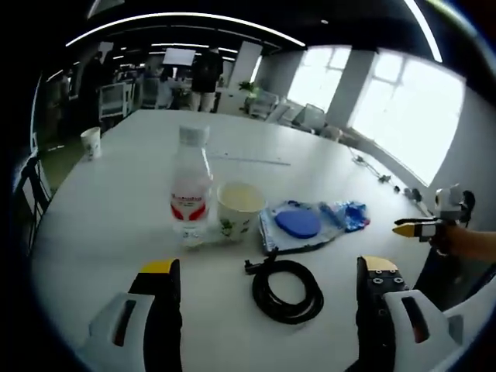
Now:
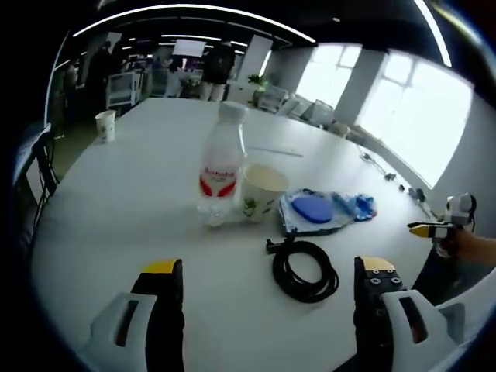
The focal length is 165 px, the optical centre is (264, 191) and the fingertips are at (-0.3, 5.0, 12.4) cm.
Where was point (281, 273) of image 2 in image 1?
[262, 295]
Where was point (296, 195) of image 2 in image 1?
[280, 209]
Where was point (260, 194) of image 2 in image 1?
[235, 214]
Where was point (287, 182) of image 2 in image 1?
[265, 200]
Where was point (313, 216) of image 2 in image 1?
[298, 231]
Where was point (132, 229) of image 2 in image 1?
[114, 250]
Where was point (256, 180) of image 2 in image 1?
[230, 200]
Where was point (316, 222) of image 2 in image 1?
[301, 237]
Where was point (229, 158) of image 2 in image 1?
[195, 182]
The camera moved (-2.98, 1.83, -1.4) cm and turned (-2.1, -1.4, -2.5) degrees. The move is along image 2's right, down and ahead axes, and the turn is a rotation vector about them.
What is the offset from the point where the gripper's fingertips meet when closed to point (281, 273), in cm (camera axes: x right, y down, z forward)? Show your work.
Same point in image 1: (262, 295)
Lens distortion: too large to triangulate
Depth ≈ 20.6 cm
Right of the camera ≈ 2.4 cm
Down from the camera ≈ 11.3 cm
Offset = (right, down, depth) - fingertips = (2.4, 11.3, 20.6) - (-0.3, 5.0, 12.4) = (2.7, 6.3, 8.2) cm
Between the fingers? no
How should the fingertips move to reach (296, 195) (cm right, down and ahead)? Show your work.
Same point in image 1: (280, 209)
Lens distortion: small
Without the rotation = (280, 209) rotated by (2.1, 1.4, 2.5) degrees = (283, 204)
Parallax in x = 283 - 296 = -13 px
Pixels from centre = 283 - 264 = 19 px
Depth = (focal length * move right - pixels from centre * move ahead) / parallax = (165 * (-2.98) - 19 * (-1.4)) / (-13) = (-491.7 - (-26.6)) / (-13) = -465.1 / (-13) = 35.8 cm
Right of the camera ≈ 7.1 cm
Down from the camera ≈ 1.0 cm
Offset = (right, down, depth) - fingertips = (7.1, 1.0, 35.8) - (-0.3, 5.0, 12.4) = (7.4, -4.0, 23.4) cm
Between the fingers? no
